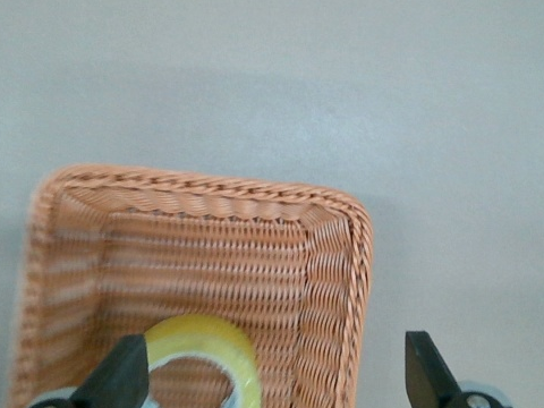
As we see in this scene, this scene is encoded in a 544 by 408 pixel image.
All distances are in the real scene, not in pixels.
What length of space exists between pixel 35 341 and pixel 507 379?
1.321 feet

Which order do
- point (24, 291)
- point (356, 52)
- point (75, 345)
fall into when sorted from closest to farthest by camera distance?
point (24, 291)
point (75, 345)
point (356, 52)

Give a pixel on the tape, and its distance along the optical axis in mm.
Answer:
[195,389], 384 mm

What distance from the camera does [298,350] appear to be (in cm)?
38.5

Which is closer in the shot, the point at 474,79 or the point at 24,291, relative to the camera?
the point at 24,291

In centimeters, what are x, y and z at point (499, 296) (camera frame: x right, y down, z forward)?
(21.5, 8.8, 40.3)

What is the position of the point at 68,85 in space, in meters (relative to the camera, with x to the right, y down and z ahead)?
(-0.165, -0.097, 0.364)

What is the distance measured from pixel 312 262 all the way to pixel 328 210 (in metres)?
0.065

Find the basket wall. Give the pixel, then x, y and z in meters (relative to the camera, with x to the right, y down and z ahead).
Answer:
(359,282), at (0.067, 0.059, 0.330)

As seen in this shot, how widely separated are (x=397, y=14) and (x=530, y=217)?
229 millimetres

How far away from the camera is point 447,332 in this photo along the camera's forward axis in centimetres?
40.0

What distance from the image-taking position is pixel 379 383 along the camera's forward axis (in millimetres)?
398

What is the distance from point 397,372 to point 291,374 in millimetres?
97

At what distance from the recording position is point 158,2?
36.5 cm

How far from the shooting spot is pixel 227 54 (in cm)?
37.2

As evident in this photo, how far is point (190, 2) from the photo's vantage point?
367 mm

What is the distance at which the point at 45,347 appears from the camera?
12.89 inches

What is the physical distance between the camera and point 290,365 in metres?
0.389

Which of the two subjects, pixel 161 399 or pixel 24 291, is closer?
pixel 24 291
